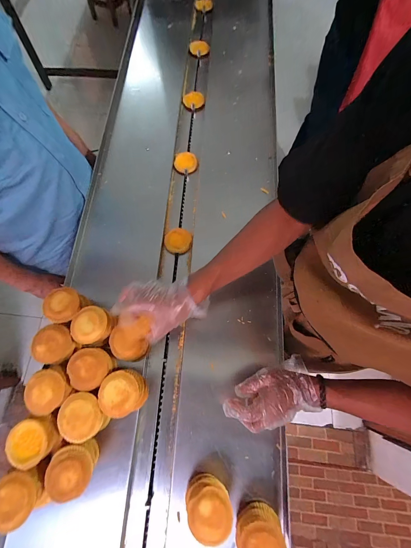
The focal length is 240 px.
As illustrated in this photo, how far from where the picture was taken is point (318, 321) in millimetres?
358

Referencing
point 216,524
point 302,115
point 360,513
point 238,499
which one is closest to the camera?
point 216,524

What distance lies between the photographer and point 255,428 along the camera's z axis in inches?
16.41

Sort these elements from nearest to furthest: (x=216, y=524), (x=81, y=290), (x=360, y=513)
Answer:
(x=216, y=524), (x=81, y=290), (x=360, y=513)

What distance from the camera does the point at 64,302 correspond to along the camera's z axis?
1.447 ft

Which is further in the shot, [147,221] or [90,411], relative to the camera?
[147,221]

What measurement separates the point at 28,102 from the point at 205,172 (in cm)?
42.9

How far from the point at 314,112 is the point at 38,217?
1247 millimetres

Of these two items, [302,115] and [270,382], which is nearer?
[270,382]

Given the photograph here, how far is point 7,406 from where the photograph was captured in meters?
1.100

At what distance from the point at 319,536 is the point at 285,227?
1.628m

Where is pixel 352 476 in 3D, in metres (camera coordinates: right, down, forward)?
(0.749, 1.049, 1.308)

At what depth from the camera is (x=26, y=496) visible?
1.166 feet

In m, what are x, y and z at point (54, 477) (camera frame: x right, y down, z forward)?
(-0.239, 0.318, 0.353)

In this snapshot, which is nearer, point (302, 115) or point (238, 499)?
point (238, 499)

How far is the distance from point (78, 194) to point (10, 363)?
1.158 m

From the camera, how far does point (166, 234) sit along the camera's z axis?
609mm

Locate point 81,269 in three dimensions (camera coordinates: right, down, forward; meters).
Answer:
(-0.452, -0.018, 0.812)

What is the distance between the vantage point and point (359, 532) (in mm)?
1223

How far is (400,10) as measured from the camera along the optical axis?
70.3 cm

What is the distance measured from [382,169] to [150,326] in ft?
1.263

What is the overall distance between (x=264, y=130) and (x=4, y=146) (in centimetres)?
68.1

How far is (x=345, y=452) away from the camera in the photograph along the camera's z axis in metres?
1.175
